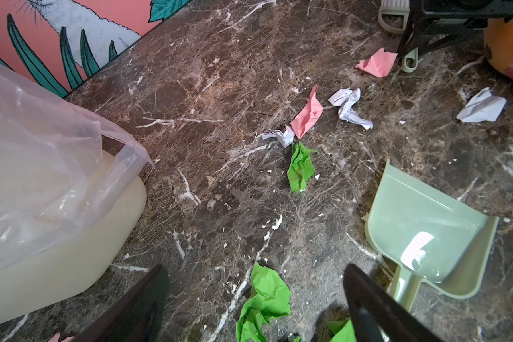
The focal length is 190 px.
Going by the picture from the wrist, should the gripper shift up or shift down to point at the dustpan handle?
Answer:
down
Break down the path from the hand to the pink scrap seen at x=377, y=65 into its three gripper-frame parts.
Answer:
right by 202 mm / up by 83 mm / forward by 275 mm
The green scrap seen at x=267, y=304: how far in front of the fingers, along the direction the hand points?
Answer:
77 mm
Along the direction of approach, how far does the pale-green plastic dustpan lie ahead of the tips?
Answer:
118 mm
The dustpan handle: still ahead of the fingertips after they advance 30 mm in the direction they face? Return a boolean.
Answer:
true
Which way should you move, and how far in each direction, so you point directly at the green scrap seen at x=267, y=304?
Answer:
right by 19 mm / down by 160 mm
